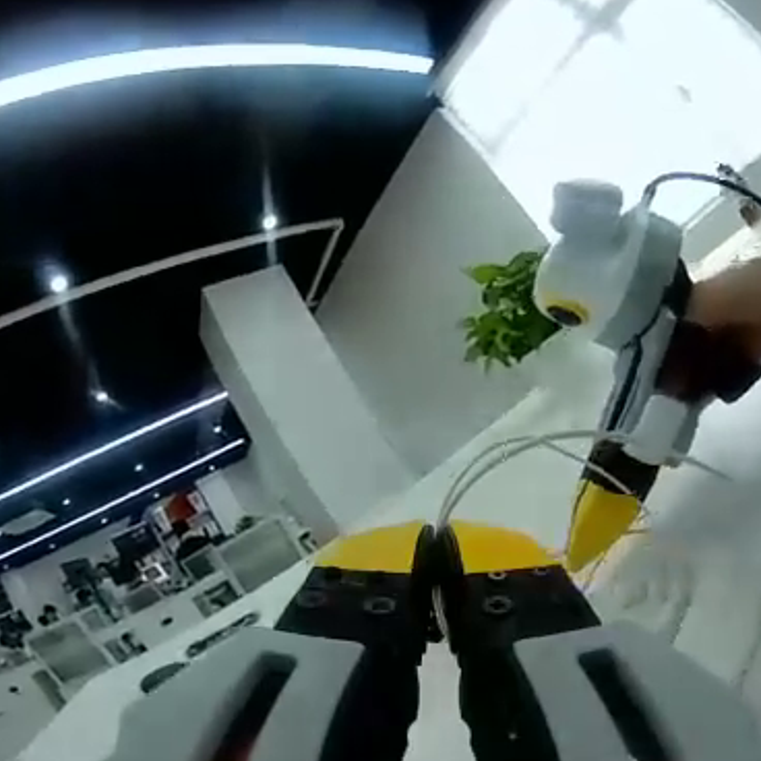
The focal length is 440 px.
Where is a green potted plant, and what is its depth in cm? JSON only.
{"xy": [509, 327], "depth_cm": 96.8}
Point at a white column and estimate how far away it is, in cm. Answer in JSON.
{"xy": [325, 455], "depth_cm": 275.0}
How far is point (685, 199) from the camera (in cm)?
202.2
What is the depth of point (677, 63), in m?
1.752
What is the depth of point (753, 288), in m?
0.174
